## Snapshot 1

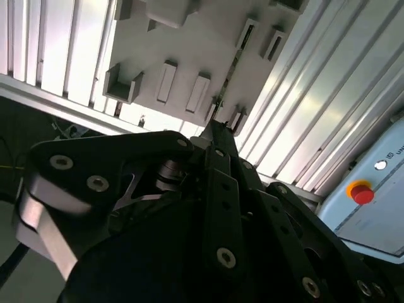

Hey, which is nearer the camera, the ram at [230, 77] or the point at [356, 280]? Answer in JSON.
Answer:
{"value": "point at [356, 280]"}
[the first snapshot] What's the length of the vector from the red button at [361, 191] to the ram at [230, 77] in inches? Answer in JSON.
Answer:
{"value_in": 10.1}
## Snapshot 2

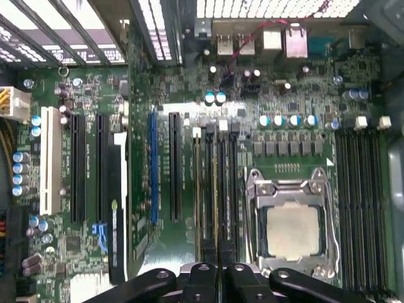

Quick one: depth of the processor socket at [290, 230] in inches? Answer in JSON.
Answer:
{"value_in": 8.1}
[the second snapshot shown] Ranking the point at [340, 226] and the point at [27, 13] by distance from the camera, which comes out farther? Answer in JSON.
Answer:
{"value": "point at [340, 226]"}
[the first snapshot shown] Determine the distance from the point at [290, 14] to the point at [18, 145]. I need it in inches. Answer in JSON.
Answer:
{"value_in": 63.6}
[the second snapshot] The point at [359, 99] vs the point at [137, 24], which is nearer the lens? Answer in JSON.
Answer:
{"value": "point at [137, 24]"}
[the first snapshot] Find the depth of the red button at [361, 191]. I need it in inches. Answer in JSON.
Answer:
{"value_in": 14.4}
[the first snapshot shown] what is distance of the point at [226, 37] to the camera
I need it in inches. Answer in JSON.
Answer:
{"value_in": 12.3}
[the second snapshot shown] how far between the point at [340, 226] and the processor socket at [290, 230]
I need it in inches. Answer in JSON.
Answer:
{"value_in": 1.9}
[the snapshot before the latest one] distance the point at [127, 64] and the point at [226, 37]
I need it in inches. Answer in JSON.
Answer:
{"value_in": 5.3}
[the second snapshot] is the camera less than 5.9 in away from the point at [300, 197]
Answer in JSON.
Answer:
{"value": false}
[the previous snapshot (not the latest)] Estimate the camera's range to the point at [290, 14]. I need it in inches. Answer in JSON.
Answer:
{"value_in": 11.7}
